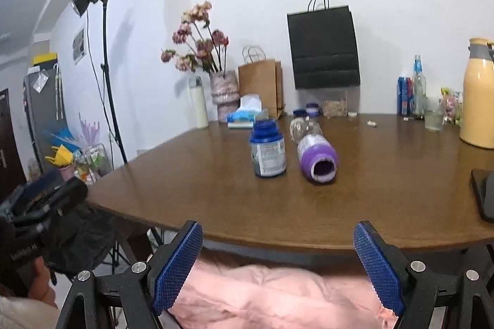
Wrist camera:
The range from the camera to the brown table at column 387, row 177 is 348 millimetres.
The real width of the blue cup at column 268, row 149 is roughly 61 millimetres.
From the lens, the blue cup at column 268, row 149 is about 378 millimetres away.
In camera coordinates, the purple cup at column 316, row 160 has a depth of 341 millimetres.
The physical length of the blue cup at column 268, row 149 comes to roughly 104 millimetres.
